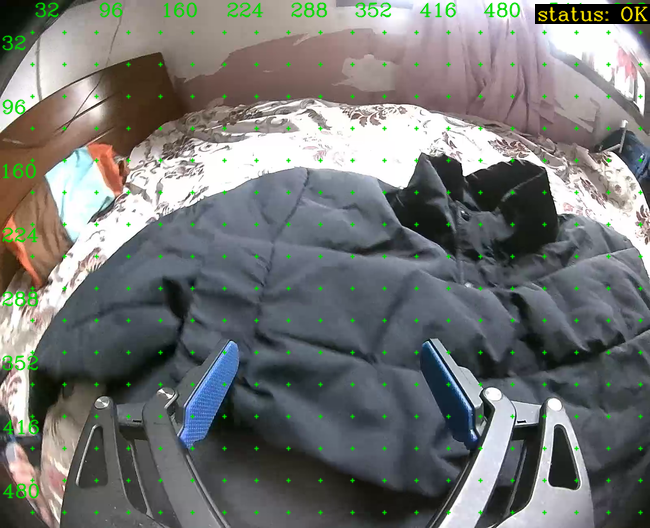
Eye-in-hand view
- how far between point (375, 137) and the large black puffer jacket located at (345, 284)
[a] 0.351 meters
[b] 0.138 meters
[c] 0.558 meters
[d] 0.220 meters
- [c] 0.558 meters
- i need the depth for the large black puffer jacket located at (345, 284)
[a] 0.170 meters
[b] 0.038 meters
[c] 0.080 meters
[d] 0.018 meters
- [a] 0.170 meters
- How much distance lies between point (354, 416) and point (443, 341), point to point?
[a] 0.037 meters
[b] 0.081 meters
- [b] 0.081 meters
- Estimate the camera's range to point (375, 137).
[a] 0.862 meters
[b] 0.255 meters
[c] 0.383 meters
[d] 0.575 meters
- [d] 0.575 meters
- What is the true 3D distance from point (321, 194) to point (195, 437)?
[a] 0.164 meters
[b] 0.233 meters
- [b] 0.233 meters
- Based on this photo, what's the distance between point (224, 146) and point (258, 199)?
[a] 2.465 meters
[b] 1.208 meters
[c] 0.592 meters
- [c] 0.592 meters
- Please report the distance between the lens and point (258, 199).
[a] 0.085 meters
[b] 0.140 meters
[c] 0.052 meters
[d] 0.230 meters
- [d] 0.230 meters
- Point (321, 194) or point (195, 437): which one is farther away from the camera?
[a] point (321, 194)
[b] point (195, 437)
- [a] point (321, 194)
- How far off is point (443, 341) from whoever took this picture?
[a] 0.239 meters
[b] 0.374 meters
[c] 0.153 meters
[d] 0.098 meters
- [c] 0.153 meters
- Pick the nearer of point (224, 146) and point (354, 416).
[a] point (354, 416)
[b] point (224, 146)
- [a] point (354, 416)
